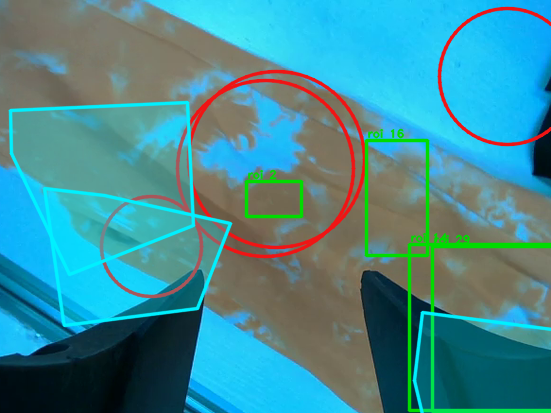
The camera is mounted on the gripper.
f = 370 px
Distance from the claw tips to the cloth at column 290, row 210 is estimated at 13.0 cm.
